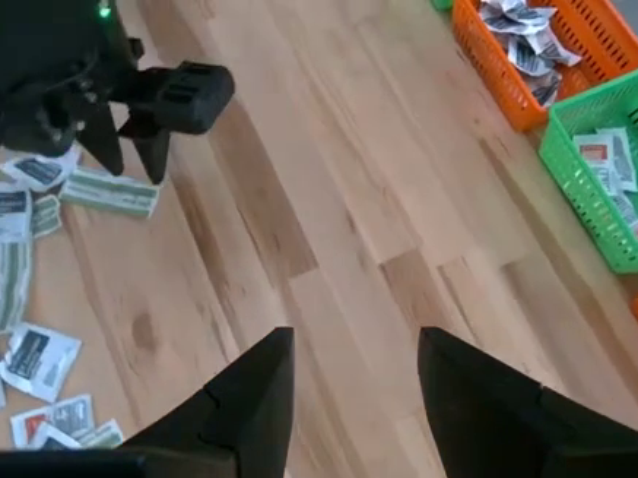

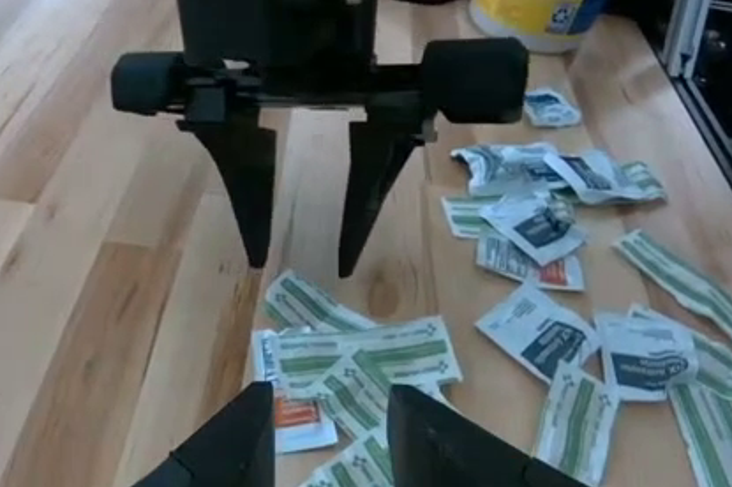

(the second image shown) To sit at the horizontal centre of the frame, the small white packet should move left.
